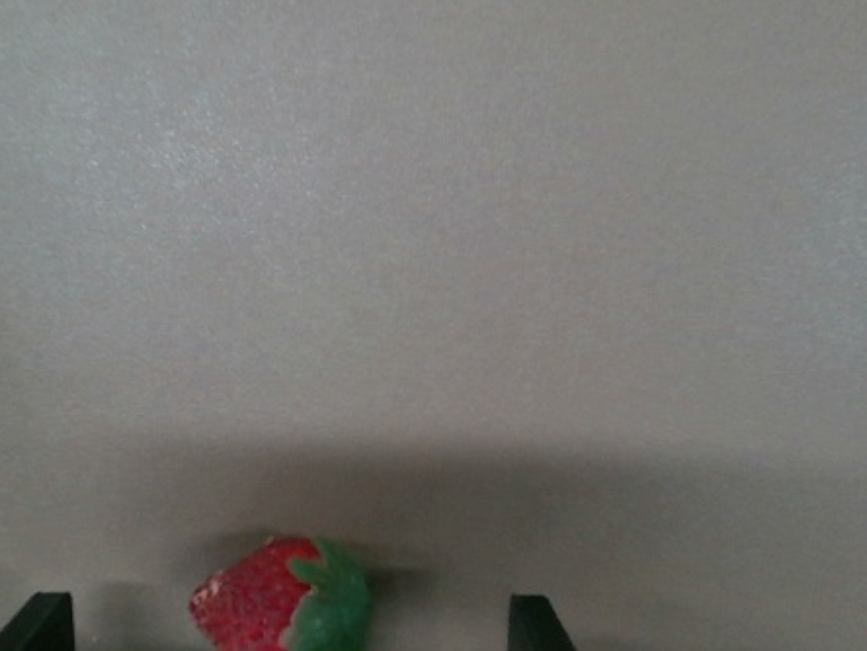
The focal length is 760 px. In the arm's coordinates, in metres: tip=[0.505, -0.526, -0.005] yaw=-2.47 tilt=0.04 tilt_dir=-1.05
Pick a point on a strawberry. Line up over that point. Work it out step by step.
Strawberry: pixel (284, 618)
Where the gripper would land: (292, 613)
Offset right in the picture ≈ 0.000 m
Offset up in the picture ≈ 0.009 m
Picture right, in the arm's axes = (cos(yaw), sin(yaw)) = (cos(-2.47), sin(-2.47)) = (-0.783, -0.622)
Picture up, in the arm's axes = (-sin(yaw), cos(yaw)) = (0.622, -0.783)
Move = offset right × picture right + offset up × picture up = 0.000 × (-0.783, -0.622) + 0.009 × (0.622, -0.783) = (0.006, -0.007) m
New position = tip + move = (0.505, -0.526) + (0.006, -0.007) = (0.511, -0.533) m
Length of the move = √(0.006² + (-0.007)²) = 0.009 m
Lined up to begin with (within 0.02 m)? 0.009 < 0.02, so yes
